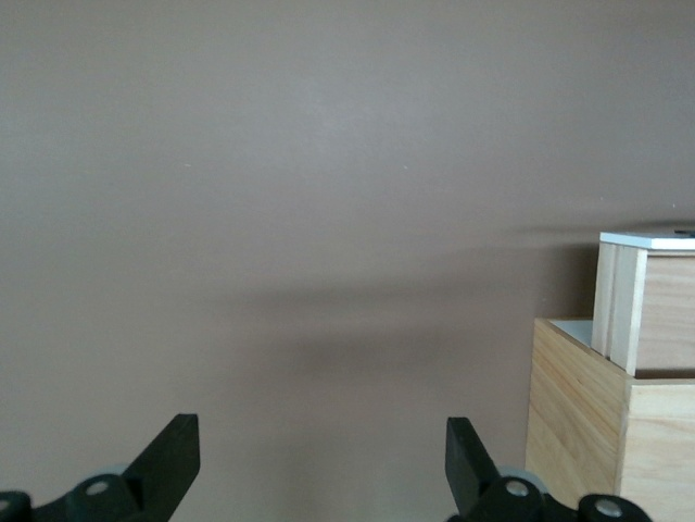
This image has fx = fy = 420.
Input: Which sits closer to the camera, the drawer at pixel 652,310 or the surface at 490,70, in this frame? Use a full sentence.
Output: In the depth comparison of the drawer at pixel 652,310 and the surface at 490,70, the closer one is the drawer at pixel 652,310.
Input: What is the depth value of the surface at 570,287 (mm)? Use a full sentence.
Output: The surface at 570,287 has a depth from the camera of 570 mm.
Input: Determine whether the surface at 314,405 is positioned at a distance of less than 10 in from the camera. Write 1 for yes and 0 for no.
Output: 0
